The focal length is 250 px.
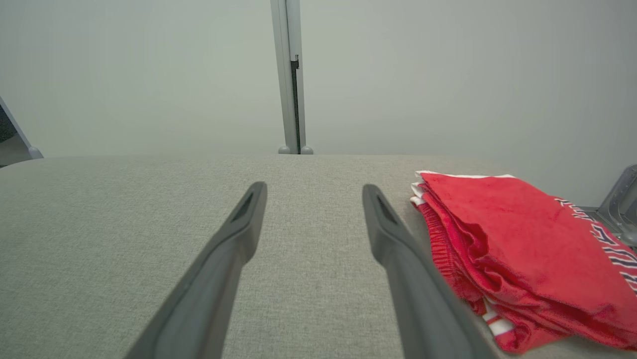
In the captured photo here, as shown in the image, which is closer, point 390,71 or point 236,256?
point 236,256

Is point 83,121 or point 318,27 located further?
point 83,121

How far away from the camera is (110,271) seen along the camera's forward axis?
235 mm

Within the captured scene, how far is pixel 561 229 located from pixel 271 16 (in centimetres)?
65.6

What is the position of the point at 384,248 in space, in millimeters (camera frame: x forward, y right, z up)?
(82, 22, -24)

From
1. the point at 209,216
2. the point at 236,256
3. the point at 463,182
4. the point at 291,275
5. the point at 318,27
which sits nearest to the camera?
the point at 236,256

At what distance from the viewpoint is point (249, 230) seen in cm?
8.2

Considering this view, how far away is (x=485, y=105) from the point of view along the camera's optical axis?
2.080 ft

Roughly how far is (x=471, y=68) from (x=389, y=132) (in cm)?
24.7

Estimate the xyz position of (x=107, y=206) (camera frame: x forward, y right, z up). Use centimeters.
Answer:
(32.2, -28.6, -4.0)

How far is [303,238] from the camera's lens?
26.7 cm

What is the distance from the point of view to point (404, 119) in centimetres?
67.8

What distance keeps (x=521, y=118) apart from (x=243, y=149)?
0.79 m

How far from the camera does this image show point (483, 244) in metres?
0.18

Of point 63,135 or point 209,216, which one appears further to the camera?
point 63,135

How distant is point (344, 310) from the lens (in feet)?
0.66

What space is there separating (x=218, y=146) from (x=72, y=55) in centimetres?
48.3

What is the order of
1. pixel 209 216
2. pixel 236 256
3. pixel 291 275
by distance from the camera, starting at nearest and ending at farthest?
pixel 236 256 → pixel 291 275 → pixel 209 216

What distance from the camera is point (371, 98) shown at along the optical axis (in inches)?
25.87

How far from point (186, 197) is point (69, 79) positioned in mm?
764

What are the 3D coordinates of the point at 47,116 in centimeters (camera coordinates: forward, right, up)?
(79.0, -93.3, 20.6)

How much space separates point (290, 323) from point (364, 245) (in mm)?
105

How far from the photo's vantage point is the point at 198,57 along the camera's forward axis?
642 millimetres
